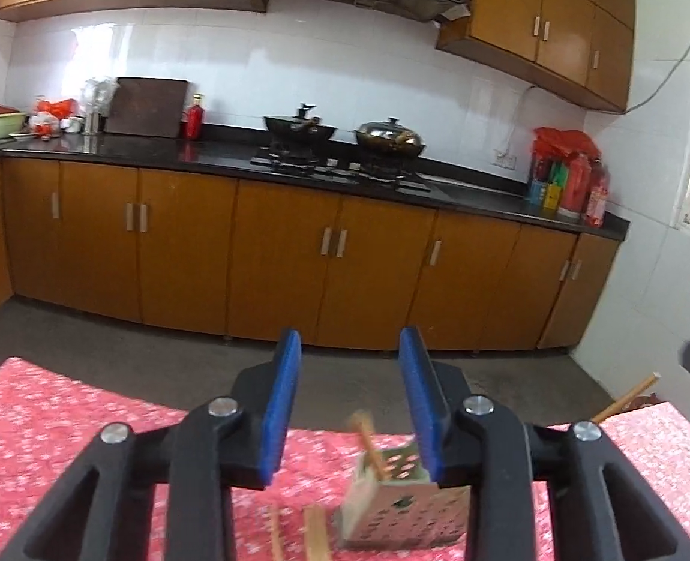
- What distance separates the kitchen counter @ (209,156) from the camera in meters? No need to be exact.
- 1.3 m
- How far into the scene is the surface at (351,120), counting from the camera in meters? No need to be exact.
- 1.7 m
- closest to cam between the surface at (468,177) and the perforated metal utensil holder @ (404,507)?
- the perforated metal utensil holder @ (404,507)
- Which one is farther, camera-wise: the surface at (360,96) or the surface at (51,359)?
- the surface at (360,96)
